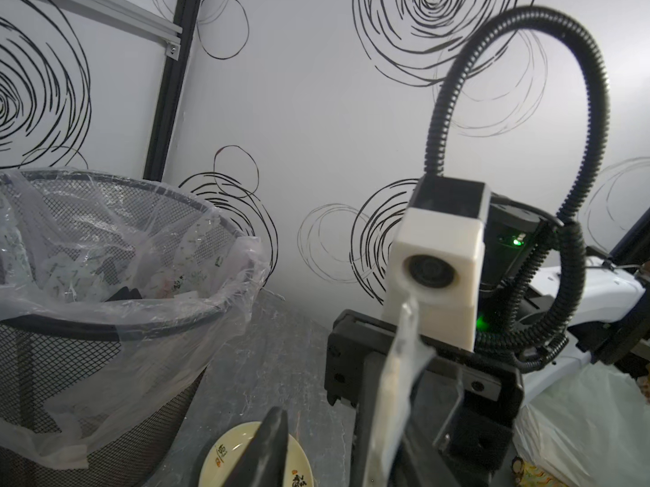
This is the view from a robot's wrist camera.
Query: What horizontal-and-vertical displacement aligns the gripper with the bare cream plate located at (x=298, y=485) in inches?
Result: Left: 2.0 in, then down: 15.0 in.
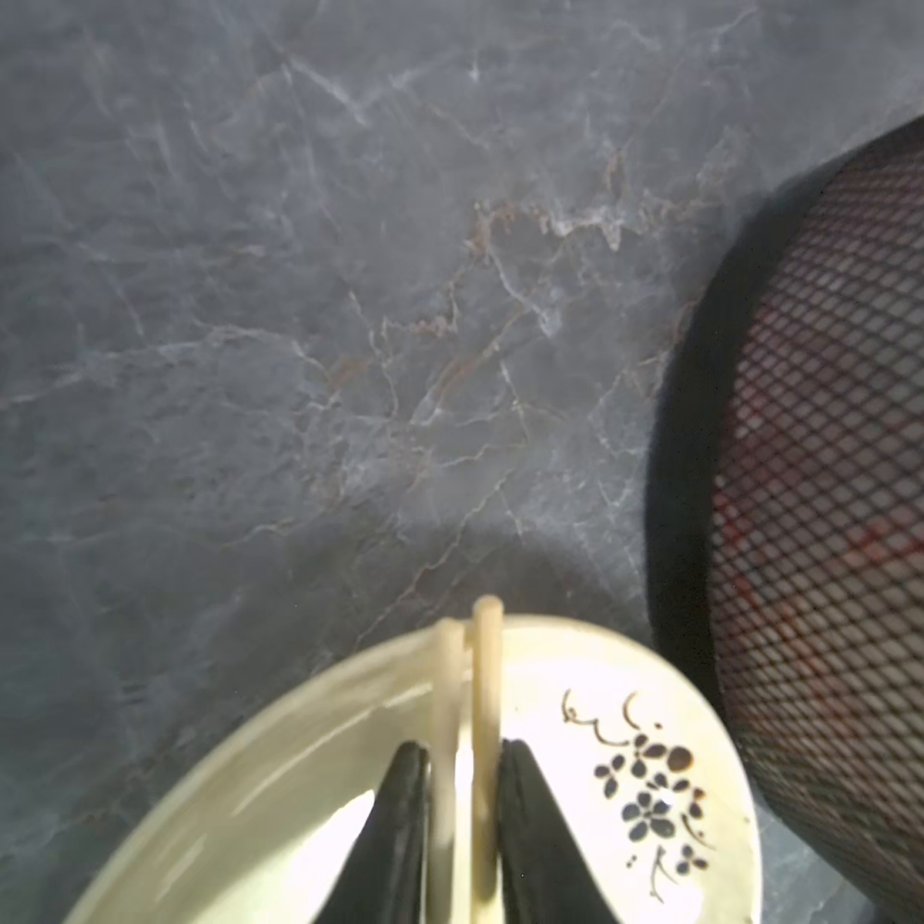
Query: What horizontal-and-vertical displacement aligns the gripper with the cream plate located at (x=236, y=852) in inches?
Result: Left: 1.5 in, then down: 0.2 in.
